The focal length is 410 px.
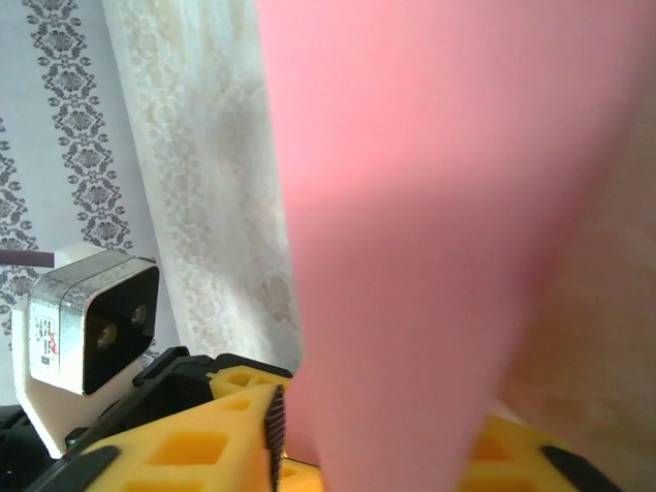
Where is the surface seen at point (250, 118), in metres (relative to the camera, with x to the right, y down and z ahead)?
(-0.037, -0.061, 0.194)

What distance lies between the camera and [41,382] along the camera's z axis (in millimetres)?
153

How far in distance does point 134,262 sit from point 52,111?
2.025 feet

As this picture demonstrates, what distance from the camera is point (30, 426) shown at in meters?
0.181

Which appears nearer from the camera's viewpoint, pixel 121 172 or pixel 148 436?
pixel 148 436

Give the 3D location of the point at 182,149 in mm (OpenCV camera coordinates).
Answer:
(-123, -82, 344)

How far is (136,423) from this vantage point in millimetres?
164

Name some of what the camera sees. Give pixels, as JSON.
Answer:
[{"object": "sheet", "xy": [432, 205]}]

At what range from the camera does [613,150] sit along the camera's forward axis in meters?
0.064

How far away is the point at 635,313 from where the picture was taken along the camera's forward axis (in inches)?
2.61

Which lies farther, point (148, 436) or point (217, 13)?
point (217, 13)

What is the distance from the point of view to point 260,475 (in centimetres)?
7.2

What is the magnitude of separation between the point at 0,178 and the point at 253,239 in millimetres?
588

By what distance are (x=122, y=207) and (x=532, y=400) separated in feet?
2.355

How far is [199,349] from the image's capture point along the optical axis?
1.713 ft

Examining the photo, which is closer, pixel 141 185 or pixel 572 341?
pixel 572 341

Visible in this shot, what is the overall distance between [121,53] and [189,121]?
13.73 inches

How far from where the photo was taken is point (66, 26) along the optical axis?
0.628 m
